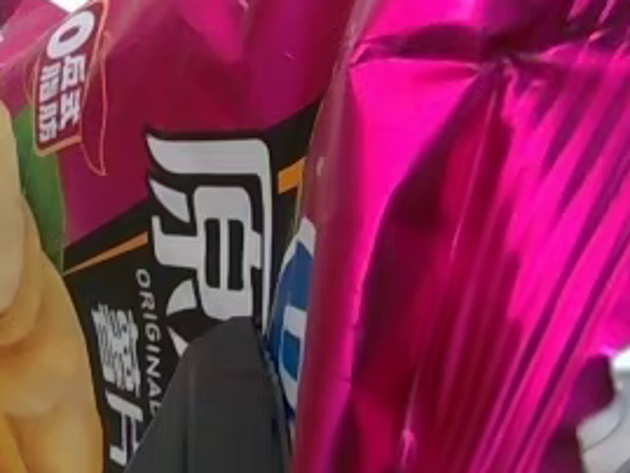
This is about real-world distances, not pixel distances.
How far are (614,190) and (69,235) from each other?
0.09 metres

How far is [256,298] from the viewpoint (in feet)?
0.33

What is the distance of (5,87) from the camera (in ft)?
0.50

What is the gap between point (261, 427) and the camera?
0.242 feet

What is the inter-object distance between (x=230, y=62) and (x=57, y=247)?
0.170 ft

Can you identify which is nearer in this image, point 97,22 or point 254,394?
point 254,394

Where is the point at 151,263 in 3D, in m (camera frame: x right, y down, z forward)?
(-0.022, 0.004, 0.119)

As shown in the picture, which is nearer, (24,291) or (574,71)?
(574,71)

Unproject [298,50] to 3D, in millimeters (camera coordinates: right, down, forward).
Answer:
(-2, -19, 95)

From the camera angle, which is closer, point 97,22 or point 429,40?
point 429,40

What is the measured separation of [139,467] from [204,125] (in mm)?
46

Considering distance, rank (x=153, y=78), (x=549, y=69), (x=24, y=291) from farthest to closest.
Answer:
(x=24, y=291) → (x=153, y=78) → (x=549, y=69)

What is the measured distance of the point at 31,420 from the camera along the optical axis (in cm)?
14.7

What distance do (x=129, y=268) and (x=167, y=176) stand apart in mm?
16

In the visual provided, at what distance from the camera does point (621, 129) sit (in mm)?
61

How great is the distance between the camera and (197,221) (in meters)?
0.11

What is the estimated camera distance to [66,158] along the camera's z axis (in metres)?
0.14

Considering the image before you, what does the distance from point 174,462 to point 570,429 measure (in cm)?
2.9

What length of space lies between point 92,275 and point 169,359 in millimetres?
23

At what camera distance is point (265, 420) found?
74 mm

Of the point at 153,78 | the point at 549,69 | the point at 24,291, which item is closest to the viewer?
the point at 549,69

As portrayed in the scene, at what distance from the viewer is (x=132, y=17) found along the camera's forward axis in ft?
0.40

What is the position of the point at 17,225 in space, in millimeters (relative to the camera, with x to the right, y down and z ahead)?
(-50, -2, 149)
